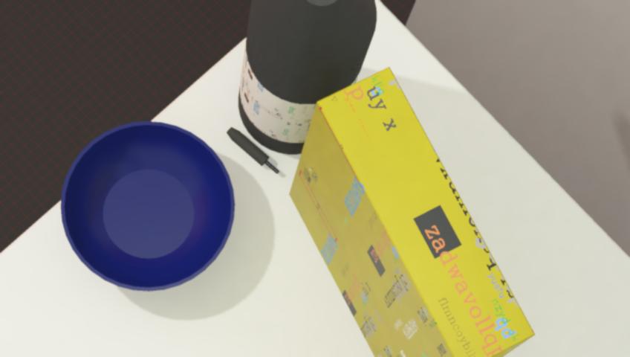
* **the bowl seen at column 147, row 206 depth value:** 1.42m
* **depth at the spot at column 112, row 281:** 1.37m
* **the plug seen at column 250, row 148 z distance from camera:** 1.43m
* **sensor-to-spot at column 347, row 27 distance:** 1.19m
